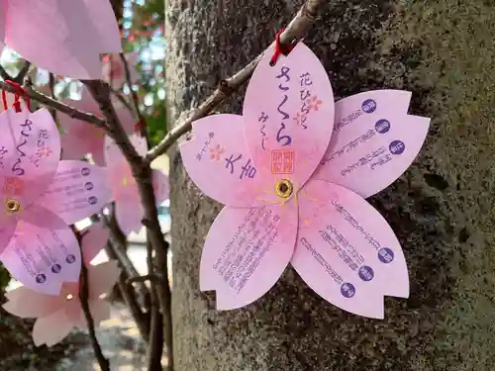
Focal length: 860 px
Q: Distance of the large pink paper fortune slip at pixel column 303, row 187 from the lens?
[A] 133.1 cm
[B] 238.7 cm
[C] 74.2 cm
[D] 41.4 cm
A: D
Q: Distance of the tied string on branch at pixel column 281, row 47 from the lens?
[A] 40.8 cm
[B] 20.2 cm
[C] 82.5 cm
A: A
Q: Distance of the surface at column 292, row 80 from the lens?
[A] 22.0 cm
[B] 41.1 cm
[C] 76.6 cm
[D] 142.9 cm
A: B
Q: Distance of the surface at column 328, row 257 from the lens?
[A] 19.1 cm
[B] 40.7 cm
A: B
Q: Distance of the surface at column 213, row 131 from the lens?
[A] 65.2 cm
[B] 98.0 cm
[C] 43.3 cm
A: C
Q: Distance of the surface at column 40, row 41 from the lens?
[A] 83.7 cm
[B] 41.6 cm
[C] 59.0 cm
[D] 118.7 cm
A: B
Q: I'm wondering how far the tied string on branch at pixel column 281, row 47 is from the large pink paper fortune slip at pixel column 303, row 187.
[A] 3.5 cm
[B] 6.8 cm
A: B
